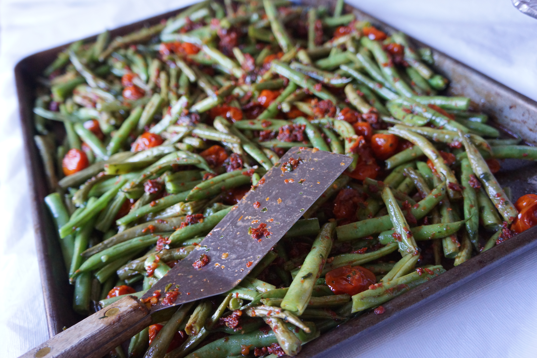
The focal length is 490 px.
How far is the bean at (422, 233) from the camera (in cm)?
27.9
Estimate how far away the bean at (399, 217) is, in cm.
28.2
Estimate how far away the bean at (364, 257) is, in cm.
26.9
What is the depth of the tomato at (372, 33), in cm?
45.8
